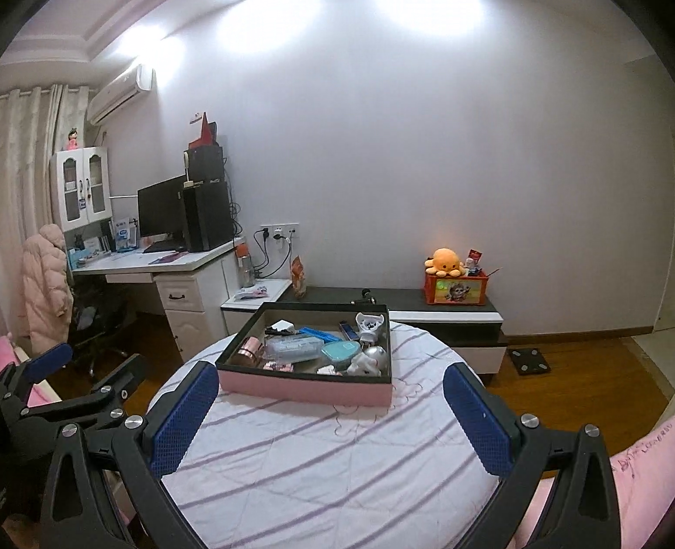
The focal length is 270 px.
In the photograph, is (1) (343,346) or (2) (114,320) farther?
(2) (114,320)

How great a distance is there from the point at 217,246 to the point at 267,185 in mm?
466

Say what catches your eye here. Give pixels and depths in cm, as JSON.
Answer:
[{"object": "box", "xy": [306, 389], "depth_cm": 36.7}, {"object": "striped bench", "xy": [316, 478], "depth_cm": 25.0}]

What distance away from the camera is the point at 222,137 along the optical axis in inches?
56.63

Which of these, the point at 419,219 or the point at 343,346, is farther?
the point at 419,219

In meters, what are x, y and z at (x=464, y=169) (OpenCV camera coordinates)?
(0.707, -0.587, 1.296)

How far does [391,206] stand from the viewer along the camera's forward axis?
1435mm

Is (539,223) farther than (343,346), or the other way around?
(539,223)

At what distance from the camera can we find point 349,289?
5.206 feet

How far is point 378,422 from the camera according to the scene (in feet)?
1.092

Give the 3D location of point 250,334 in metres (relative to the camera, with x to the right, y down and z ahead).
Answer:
(-0.177, 0.122, 0.519)

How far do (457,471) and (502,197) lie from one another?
150.0 centimetres

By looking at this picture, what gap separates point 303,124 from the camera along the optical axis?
1356 mm

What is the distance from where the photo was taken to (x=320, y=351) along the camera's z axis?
0.460m

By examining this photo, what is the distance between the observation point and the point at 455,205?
1.370 metres

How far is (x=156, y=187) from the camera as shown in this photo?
1.442 meters

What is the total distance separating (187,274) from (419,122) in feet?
4.713

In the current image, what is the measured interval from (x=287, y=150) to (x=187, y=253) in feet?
2.642
